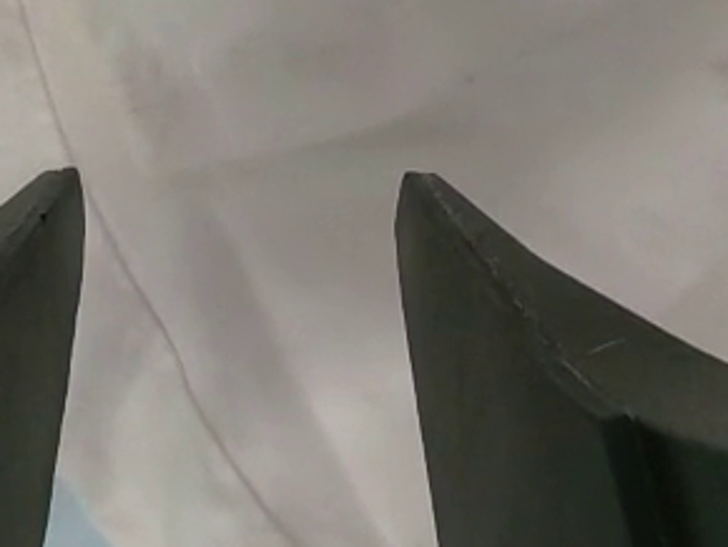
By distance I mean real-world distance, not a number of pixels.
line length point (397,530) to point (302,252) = 2.7 in
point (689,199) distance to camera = 8.3 in
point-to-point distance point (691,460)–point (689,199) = 6.4 in
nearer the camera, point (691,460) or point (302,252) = point (691,460)
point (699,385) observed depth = 3.2 in
